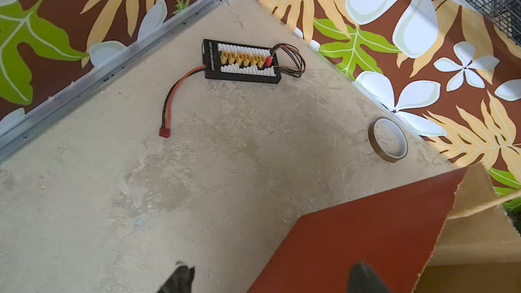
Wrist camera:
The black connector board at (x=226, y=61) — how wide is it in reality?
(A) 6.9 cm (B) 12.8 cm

A

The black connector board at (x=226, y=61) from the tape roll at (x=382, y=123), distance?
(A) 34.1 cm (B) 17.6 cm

A

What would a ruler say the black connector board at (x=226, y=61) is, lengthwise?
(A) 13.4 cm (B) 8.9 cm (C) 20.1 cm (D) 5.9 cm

A

